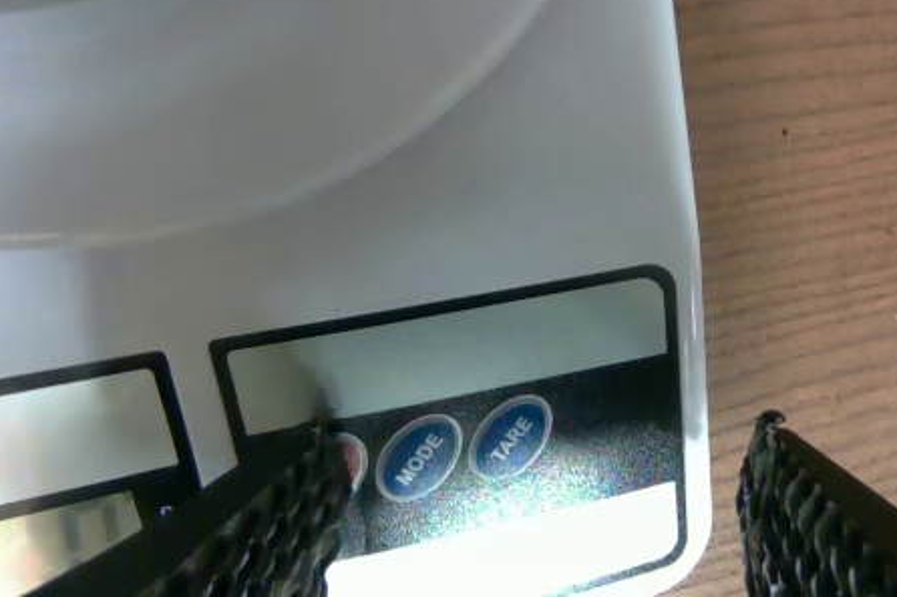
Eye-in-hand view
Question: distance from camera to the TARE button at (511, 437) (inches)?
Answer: Around 4.0 in.

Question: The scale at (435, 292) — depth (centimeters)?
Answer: 9.3 cm.

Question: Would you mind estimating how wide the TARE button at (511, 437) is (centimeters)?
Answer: About 1.5 cm, judging by the image.

